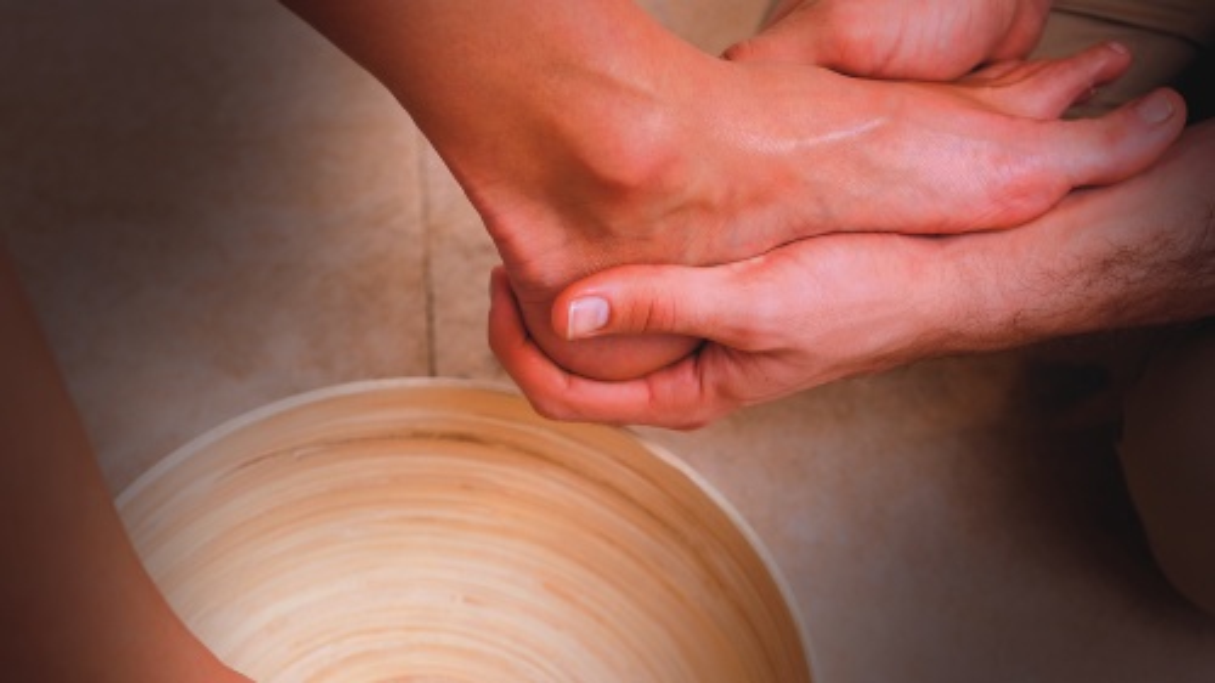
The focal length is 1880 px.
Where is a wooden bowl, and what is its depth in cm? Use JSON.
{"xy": [455, 545], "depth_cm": 77.8}
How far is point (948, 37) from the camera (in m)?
0.755
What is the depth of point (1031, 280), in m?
0.708
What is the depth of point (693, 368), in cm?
70.9
